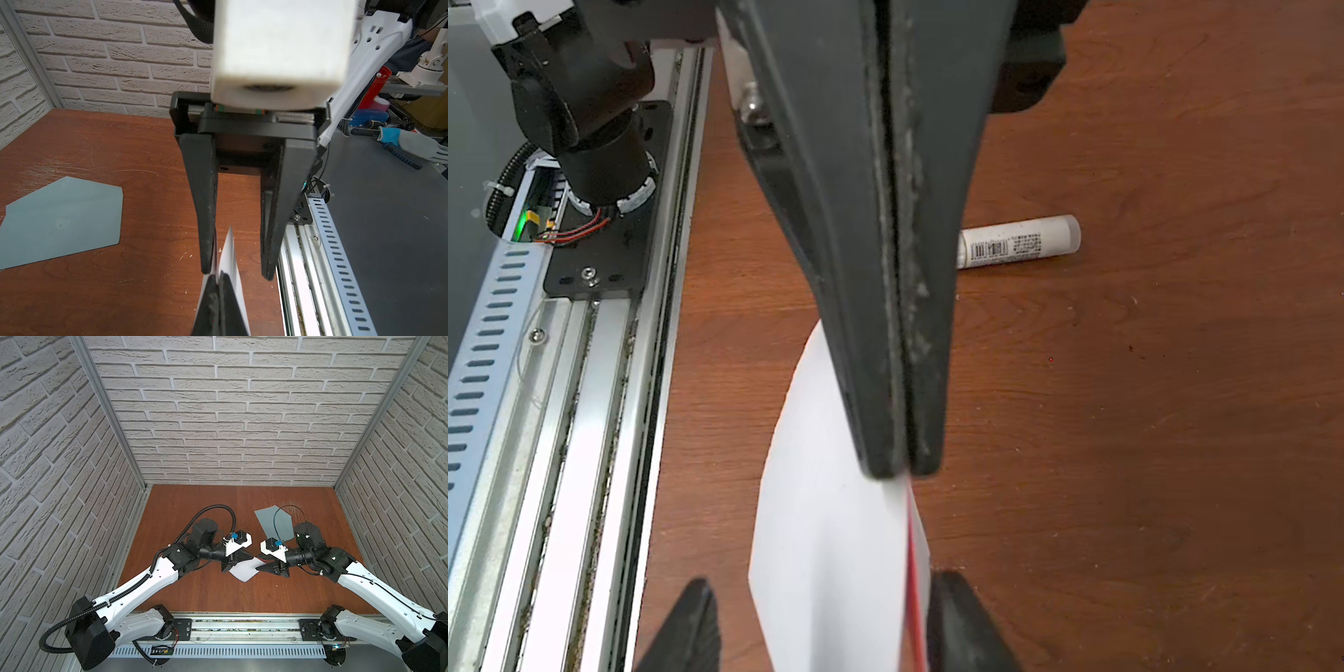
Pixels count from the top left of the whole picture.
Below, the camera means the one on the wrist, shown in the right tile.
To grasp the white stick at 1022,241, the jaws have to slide right.
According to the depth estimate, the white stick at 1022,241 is 0.403 m from the camera.
